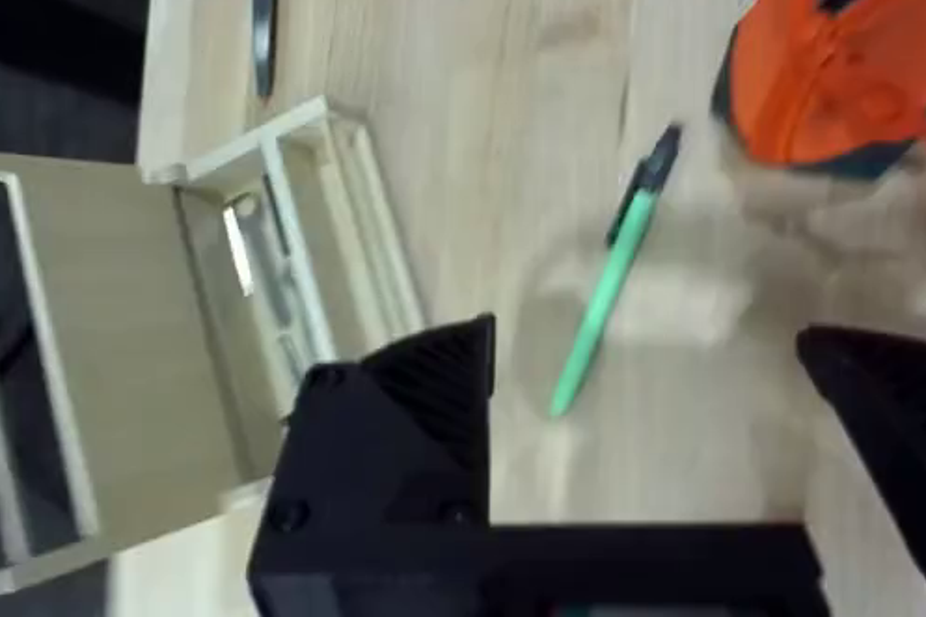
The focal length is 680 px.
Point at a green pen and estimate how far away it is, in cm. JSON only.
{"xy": [610, 276], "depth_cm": 31.6}
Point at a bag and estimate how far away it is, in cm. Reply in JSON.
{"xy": [854, 49], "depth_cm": 21.5}
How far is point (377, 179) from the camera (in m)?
0.364
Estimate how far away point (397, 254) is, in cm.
35.8
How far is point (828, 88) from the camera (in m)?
0.225
